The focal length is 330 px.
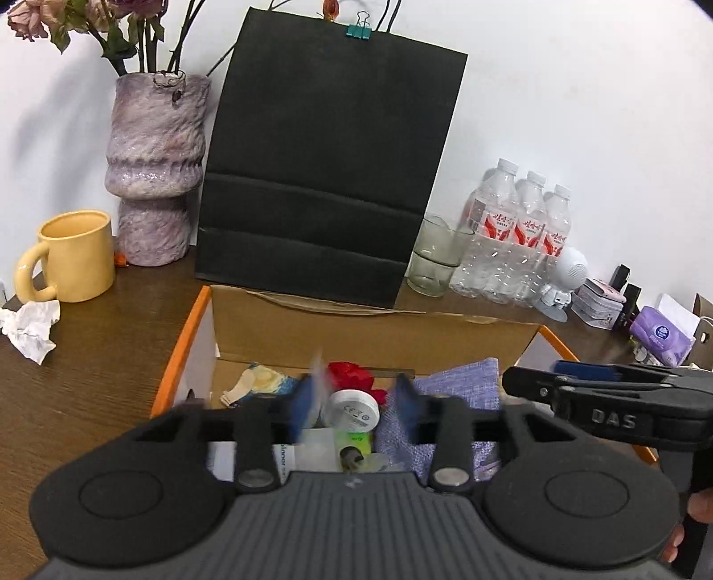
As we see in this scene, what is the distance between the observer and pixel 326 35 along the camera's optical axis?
27.6cm

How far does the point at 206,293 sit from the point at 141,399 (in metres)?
0.10

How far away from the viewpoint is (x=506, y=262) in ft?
1.65

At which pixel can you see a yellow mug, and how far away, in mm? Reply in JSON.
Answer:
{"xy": [74, 257], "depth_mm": 247}

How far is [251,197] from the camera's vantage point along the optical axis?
346 millimetres

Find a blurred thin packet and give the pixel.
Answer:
(317, 375)

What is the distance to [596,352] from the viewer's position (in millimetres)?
469

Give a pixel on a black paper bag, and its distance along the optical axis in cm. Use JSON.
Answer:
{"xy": [330, 170], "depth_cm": 34.4}

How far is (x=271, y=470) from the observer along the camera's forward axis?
2.42 inches

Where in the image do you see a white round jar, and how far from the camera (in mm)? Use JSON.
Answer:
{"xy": [352, 408], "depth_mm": 216}

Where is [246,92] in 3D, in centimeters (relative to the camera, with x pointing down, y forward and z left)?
(-21.8, 29.1, 11.6)

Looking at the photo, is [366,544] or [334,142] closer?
[366,544]

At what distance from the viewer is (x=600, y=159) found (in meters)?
0.47

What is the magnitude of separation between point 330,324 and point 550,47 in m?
0.57

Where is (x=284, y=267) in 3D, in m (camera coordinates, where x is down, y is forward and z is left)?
(-0.037, 0.387, 0.084)

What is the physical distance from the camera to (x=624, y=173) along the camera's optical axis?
48.6cm

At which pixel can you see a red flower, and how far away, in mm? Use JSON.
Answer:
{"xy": [350, 375], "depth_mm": 230}

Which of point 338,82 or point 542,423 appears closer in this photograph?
point 542,423

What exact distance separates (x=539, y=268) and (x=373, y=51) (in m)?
0.44

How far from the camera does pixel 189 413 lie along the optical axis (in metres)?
0.08

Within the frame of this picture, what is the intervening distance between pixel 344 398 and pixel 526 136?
497mm

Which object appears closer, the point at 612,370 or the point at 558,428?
the point at 558,428
